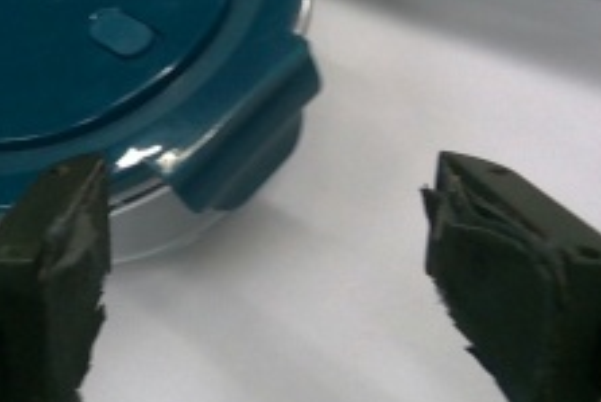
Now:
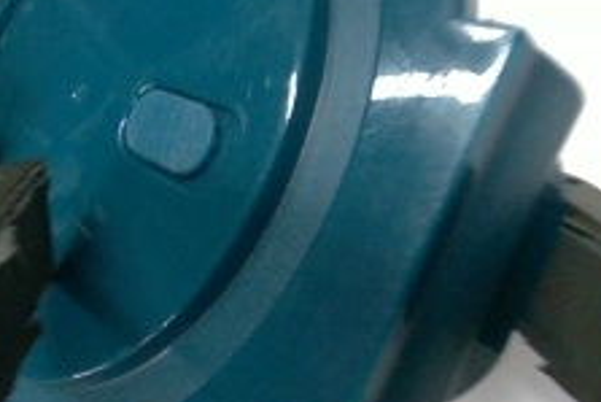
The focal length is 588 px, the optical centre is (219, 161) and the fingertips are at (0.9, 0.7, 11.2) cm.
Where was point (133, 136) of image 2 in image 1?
[95, 28]
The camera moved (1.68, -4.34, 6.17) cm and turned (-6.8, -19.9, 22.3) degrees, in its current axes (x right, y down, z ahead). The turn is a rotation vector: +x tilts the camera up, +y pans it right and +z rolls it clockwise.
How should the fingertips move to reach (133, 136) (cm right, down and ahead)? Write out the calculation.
Match in image 1: (95, 28)
Lens distortion: small
Corrected for the turn = (95, 28) rotated by (6.8, 19.9, -22.3) degrees = (241, -23)
Parallax in y = -23 - 136 = -159 px
Pixels from centre = -23 - 161 = -184 px
Depth = (focal length * move down - pixels from centre * move ahead) / parallax = (588 * (-4.34) - (-184) * 6.17) / (-159) = (-2551.92 - (-1135.28)) / (-159) = -1416.64 / (-159) = 8.9 cm
Right of the camera = (x - centre x) * depth / focal length = (133 - 219) * 8.9 / 588 = -1.3 cm
Down from the camera = (y - centre y) * depth / focal length = (136 - 161) * 8.9 / 588 = -0.4 cm
From the fingertips = (right, down, depth) - fingertips = (-1.3, -0.4, 8.9) - (0.9, 0.7, 11.2) = (-2.2, -1.1, -2.3) cm
Between the fingers? maybe
